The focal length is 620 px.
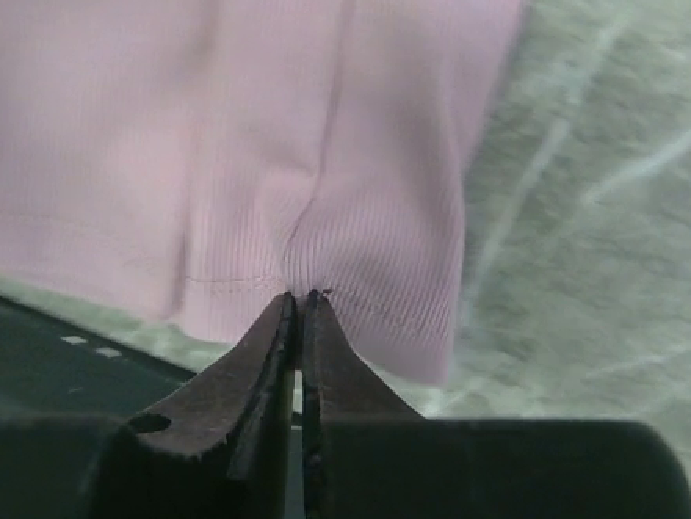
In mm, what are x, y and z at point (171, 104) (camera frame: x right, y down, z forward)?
(-44, -39, 152)

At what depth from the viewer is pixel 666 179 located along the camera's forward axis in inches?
6.63

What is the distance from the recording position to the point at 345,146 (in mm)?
153

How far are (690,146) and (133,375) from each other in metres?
0.176

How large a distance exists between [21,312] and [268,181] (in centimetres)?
9.3

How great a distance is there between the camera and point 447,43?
14.5cm

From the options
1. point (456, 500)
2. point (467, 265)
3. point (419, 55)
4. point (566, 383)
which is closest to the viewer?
point (456, 500)

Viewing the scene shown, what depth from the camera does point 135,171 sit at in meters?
0.160

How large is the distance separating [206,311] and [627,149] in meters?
0.122

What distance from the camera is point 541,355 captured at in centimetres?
19.6

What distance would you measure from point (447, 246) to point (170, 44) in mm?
86

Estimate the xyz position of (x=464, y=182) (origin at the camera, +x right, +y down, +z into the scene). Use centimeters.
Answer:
(3.2, -2.1, 16.8)

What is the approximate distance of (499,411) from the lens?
0.207 metres

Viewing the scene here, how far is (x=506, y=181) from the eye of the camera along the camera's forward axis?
0.551 ft

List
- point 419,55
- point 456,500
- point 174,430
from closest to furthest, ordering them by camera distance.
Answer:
point 456,500
point 174,430
point 419,55

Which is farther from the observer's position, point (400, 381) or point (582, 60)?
point (400, 381)

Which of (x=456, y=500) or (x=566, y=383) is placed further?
(x=566, y=383)

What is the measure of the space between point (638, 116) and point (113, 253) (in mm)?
145

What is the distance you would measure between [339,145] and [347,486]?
0.418 ft

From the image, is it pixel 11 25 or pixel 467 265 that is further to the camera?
pixel 467 265

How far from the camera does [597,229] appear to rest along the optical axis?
0.176 meters

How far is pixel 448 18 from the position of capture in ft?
0.468

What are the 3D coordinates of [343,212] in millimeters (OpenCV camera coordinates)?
(0, -12, 154)
